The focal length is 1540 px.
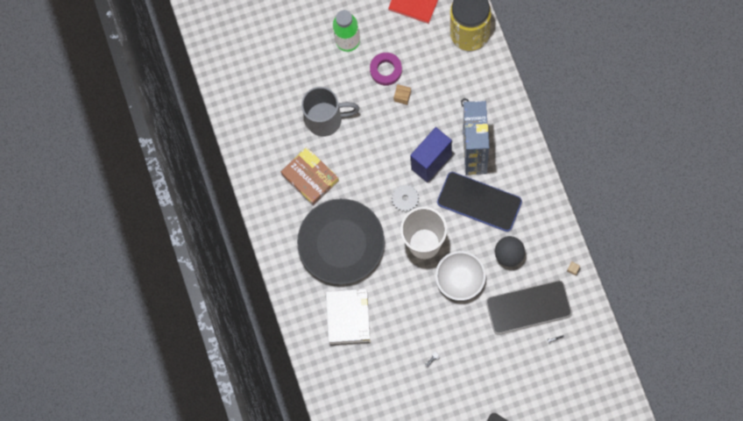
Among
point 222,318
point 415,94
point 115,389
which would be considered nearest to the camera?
point 222,318

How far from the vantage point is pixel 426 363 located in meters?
2.79

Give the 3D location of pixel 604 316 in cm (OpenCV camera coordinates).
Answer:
(42.3, 19.2, 280.7)

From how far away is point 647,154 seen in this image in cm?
356.9

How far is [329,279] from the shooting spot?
2.83 meters

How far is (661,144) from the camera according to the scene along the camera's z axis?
357.3 centimetres

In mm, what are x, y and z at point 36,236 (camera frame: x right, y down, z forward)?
(-779, 60, 3590)

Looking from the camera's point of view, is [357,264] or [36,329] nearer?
[357,264]

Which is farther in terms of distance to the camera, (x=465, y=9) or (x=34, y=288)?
(x=34, y=288)

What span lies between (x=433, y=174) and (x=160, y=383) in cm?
97.1

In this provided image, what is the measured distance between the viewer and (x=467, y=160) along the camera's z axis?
9.157 ft

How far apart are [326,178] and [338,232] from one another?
104 mm

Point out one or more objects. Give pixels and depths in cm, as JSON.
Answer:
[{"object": "box", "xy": [475, 138], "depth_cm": 272.3}, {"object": "block", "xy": [402, 95], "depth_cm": 290.1}]

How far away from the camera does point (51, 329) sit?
11.591ft

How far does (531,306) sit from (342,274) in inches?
13.80

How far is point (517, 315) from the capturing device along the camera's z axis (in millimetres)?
2807

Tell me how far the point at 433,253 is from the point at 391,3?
50.7 centimetres

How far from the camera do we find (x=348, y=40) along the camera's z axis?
2.90 m
